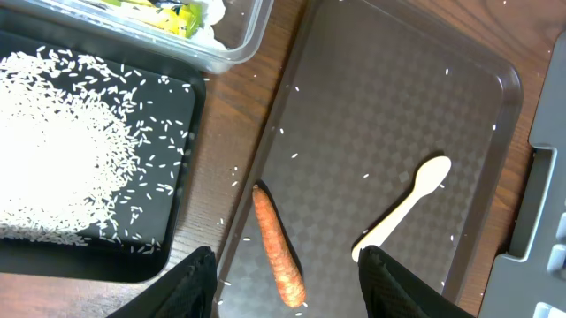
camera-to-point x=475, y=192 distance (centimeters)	36.6
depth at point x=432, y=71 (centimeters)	33.8
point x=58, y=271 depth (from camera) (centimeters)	22.3
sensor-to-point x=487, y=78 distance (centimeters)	36.0
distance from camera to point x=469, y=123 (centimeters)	35.7
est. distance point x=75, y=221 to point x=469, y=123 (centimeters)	44.0
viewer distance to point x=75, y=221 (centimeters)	25.1
